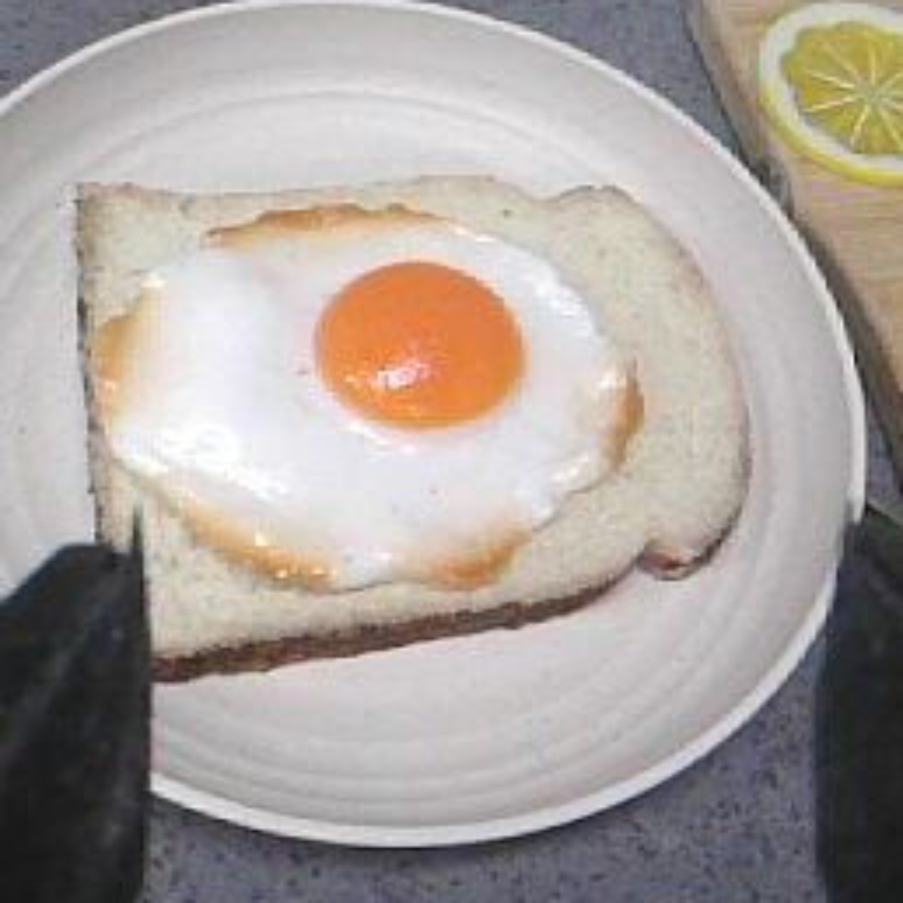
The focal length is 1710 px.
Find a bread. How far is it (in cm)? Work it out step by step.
Pixel: (666, 505)
Edge pixels: (89, 434), (743, 406)
Apparent size = √((743 − 89)² + (434 − 406)²) = 655 px
Physical size ≈ 13.2 cm
Depth = focal length × physical size ÷ apparent size = 1710 × 13.2 ÷ 655 = 34.5 cm
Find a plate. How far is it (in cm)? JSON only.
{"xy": [502, 733], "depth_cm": 31.9}
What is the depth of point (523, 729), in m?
0.320
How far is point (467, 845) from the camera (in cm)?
31.1
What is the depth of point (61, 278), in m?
0.364
